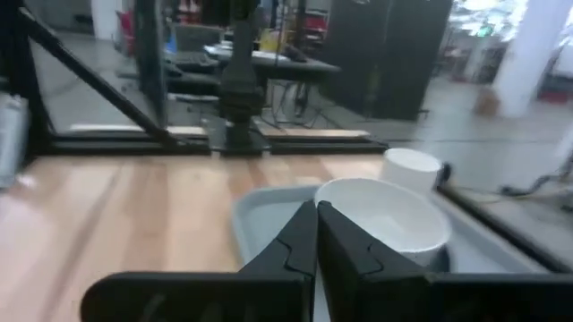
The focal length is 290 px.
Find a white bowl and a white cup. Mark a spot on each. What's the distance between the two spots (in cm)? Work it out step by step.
White bowl: pixel (390, 211), depth ≈ 39.6 cm
White cup: pixel (410, 166), depth ≈ 43.9 cm
Offset in the image plane ≈ 7.5 cm
Depth offset = 43.9 − 39.6 = 4.3 cm
Straight-line distance = √(offset in the image plane² + depth offset²) = √(7.5² + 4.3²) = 8.6 cm
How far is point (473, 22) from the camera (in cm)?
410.1
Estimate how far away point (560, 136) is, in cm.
385.8
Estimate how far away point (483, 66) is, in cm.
423.5
